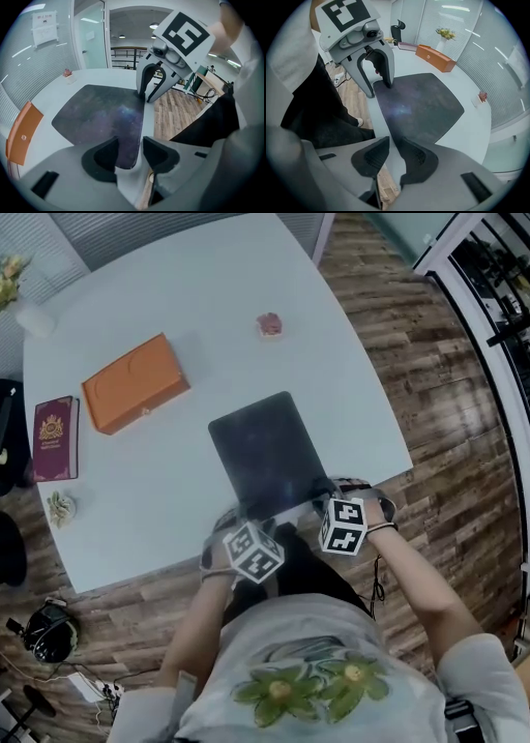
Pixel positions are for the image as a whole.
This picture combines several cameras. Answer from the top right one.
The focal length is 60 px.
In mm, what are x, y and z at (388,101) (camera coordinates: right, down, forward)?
(-20, -12, 144)

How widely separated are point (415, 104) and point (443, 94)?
0.400ft

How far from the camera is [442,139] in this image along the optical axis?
0.11m

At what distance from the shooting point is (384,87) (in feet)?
0.54

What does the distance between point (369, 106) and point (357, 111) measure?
1.00 meters

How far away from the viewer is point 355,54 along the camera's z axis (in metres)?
0.08

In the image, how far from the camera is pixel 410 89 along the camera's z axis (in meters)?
0.17

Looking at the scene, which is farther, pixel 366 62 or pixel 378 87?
pixel 366 62

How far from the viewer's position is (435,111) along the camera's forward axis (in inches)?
5.61

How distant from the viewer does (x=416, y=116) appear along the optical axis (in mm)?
131

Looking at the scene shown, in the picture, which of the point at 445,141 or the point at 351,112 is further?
the point at 351,112

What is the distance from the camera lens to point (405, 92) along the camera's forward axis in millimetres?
163

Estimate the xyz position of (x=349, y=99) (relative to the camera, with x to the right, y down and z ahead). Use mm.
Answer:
(-918, -139, 1038)

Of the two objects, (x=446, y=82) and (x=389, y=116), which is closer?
(x=389, y=116)

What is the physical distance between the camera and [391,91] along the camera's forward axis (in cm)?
16.1

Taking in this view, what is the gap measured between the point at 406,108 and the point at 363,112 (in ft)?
3.26

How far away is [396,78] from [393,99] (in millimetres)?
82
